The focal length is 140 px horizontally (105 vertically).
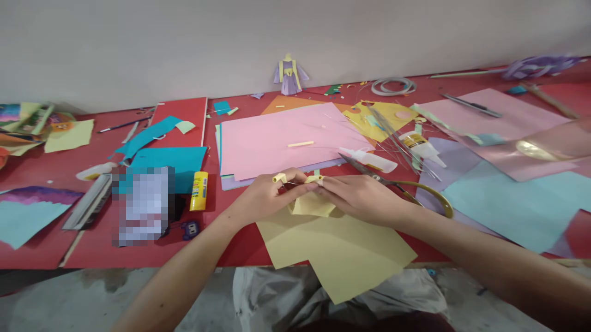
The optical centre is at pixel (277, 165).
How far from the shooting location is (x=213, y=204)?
0.278m

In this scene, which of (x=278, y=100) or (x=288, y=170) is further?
(x=278, y=100)

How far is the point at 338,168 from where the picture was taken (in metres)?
0.286

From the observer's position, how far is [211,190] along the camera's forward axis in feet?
0.970

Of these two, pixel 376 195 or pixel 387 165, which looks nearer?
pixel 376 195

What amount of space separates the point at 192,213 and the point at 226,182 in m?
0.096

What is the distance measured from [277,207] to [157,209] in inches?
8.95

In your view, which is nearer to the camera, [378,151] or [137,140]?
[378,151]

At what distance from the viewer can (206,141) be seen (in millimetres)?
367

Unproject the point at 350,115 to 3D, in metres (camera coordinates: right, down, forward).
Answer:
(0.179, -0.162, 0.355)

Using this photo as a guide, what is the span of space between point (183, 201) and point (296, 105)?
0.402 meters

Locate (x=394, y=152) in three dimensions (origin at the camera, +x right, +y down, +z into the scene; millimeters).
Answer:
(235, -32, 292)

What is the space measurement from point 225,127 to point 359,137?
0.328 metres

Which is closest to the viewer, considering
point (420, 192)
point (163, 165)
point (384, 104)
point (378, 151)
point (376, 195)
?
point (376, 195)

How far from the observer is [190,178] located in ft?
1.017

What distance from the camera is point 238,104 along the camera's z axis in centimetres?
43.2

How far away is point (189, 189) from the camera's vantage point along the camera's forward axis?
0.980 ft

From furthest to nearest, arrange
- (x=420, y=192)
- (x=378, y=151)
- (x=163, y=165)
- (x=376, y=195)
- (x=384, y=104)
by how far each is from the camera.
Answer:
1. (x=384, y=104)
2. (x=163, y=165)
3. (x=378, y=151)
4. (x=420, y=192)
5. (x=376, y=195)

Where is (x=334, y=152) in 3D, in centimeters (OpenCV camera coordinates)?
(11.6, -3.2, 29.7)

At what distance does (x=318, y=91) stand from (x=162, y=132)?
0.451m

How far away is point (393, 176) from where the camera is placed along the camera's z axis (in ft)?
0.870

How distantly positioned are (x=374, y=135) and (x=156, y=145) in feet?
1.695

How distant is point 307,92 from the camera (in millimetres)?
422
